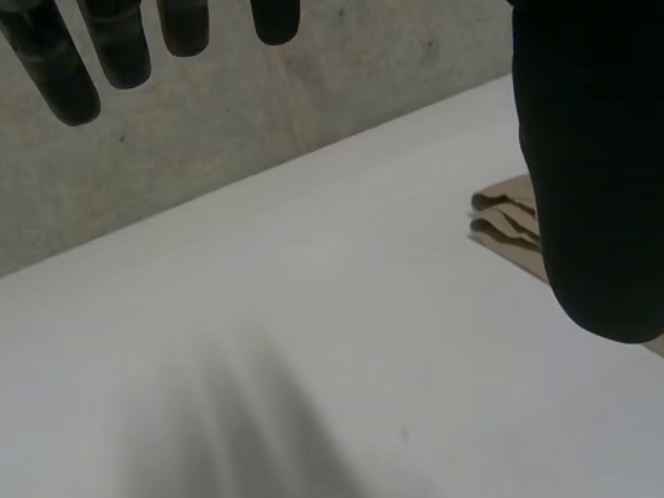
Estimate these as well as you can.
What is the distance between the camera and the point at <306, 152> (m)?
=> ~0.736 metres
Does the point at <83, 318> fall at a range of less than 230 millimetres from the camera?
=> No
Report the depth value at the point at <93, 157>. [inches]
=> ~25.0 inches
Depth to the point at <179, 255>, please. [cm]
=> ~54.2 centimetres
